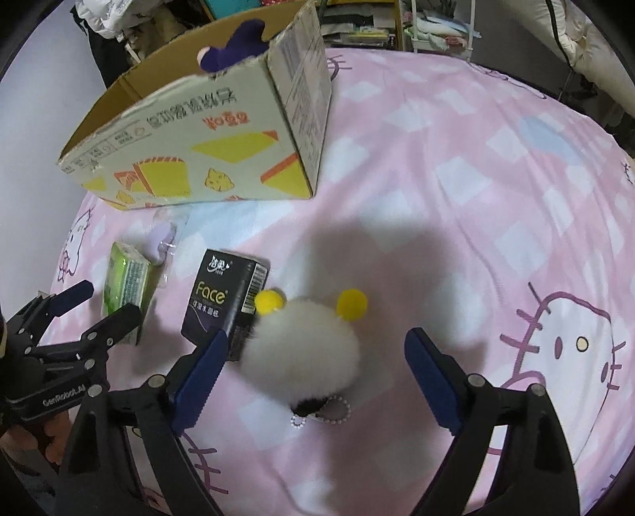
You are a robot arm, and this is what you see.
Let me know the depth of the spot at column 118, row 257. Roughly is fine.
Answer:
14 centimetres
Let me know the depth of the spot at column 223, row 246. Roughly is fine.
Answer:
17 centimetres
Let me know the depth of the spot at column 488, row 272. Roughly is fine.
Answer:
13 centimetres
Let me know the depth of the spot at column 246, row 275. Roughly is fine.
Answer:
14 centimetres
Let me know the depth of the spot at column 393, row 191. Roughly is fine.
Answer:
16 centimetres
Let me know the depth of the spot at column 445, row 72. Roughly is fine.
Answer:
20 centimetres
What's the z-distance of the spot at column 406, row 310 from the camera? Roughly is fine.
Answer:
13 centimetres
